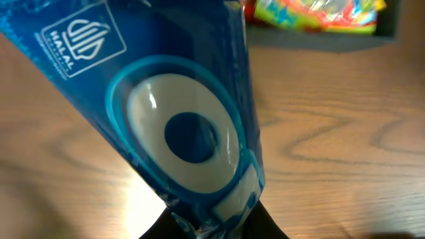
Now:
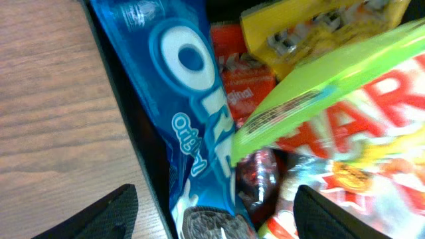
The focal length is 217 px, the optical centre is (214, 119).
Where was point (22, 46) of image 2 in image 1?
out of view
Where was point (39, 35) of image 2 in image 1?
out of view
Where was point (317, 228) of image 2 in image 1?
on the gripper
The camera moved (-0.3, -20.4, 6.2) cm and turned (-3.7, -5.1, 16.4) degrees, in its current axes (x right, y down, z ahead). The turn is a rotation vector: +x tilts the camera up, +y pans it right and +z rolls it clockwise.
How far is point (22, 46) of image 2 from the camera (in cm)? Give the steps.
In image 1: out of view, so can't triangulate
Depth: about 16.6 cm
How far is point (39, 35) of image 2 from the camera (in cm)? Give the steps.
In image 1: out of view, so can't triangulate
Depth: about 16.6 cm
